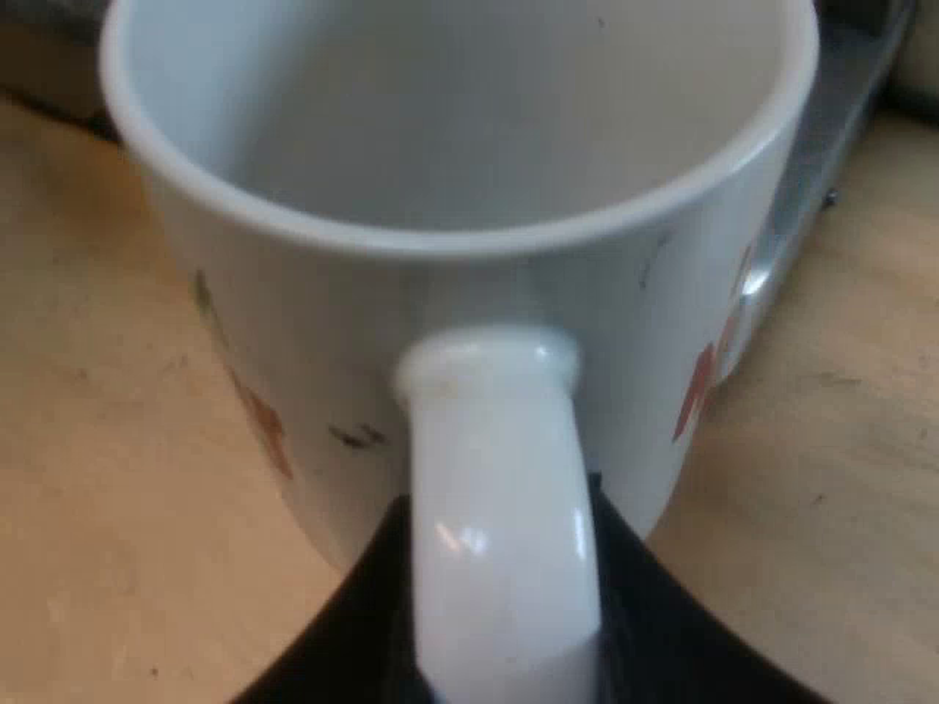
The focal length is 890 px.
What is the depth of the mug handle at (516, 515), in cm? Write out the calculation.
Real span ~ 1.6 cm
Edge pixels: (413, 524), (590, 510)
Span in the image = sqrt((590 - 413)**2 + (524 - 510)**2) = 178 px
Distance = focal length * real span / span in the image = 890 * 1.6 / 178 = 8.0 cm
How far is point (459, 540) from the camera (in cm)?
8.0
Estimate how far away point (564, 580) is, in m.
0.078
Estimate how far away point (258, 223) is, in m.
0.089
